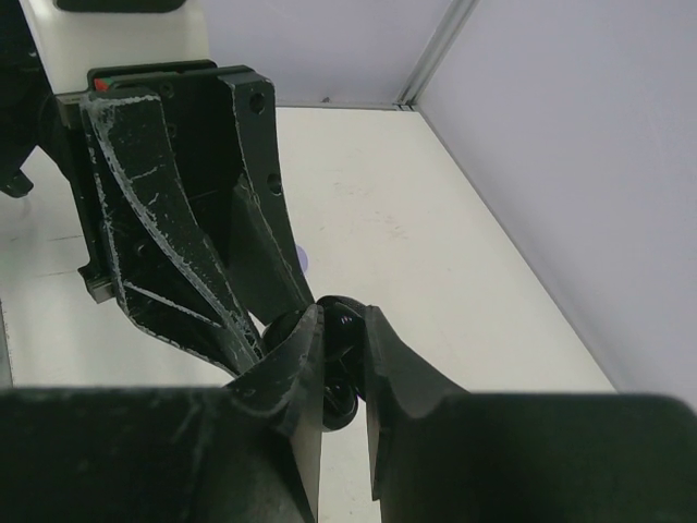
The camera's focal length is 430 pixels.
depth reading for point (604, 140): 0.62 m
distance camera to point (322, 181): 0.63 m
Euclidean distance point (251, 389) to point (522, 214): 0.75 m
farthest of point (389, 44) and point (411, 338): point (389, 44)
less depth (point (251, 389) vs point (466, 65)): point (251, 389)
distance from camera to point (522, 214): 0.75 m
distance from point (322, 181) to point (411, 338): 0.26 m
